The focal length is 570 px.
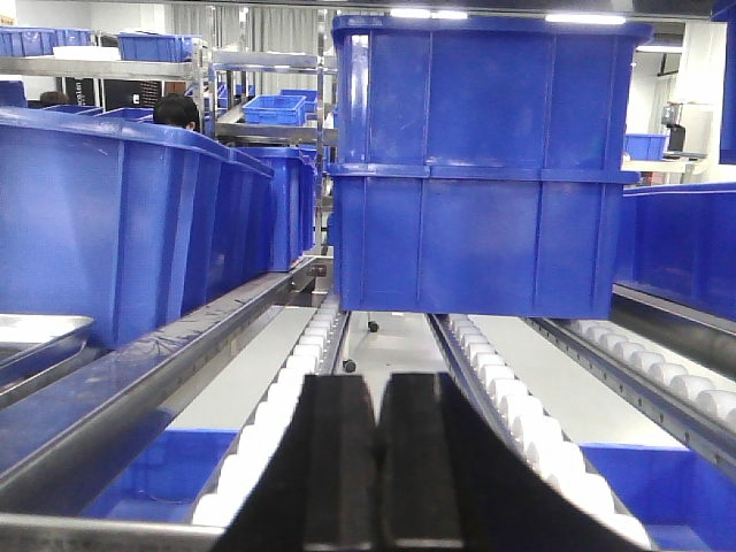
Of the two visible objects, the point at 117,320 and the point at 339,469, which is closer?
the point at 339,469

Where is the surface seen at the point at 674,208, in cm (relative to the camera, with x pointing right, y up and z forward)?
(41.2, 6.7, 77.0)

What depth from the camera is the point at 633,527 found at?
0.830ft

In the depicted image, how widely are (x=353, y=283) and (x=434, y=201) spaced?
0.438ft

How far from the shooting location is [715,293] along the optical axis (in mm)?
662

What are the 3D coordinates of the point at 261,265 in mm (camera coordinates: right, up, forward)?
(-157, -10, 854)

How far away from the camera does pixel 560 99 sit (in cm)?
61.7

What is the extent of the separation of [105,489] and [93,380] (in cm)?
5.8

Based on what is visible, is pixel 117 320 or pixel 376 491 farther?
pixel 117 320

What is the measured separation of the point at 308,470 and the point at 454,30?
602 millimetres

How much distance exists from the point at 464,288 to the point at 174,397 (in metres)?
0.381

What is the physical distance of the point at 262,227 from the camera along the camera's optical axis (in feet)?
2.809

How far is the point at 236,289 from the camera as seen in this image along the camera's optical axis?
70.8 cm

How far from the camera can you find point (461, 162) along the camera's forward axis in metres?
0.627

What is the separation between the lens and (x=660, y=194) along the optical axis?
81.2 cm

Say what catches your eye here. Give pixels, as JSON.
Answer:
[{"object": "rollers", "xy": [291, 390]}]

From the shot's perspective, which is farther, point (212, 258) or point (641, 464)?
point (641, 464)

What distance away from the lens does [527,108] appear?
2.022ft
